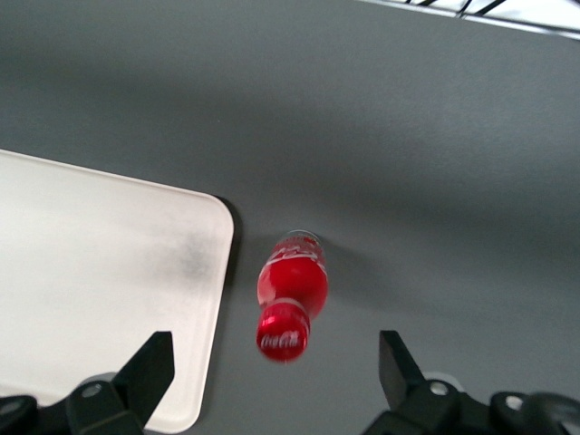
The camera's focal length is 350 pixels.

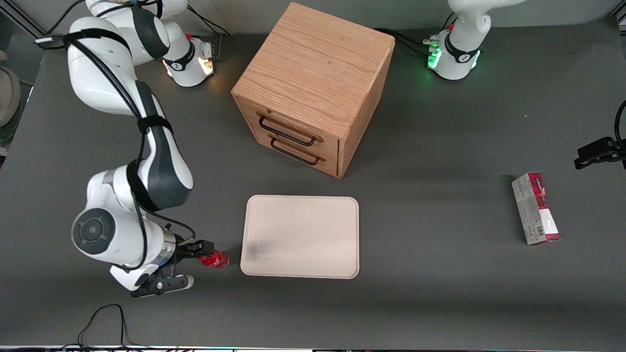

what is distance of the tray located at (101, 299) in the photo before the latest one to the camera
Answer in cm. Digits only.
37.2
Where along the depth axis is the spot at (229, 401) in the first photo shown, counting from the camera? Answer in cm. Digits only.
38.1
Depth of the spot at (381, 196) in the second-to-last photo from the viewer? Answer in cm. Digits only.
34.7
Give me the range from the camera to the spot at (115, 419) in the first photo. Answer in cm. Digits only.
7.8
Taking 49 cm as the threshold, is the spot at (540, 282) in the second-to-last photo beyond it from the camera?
no
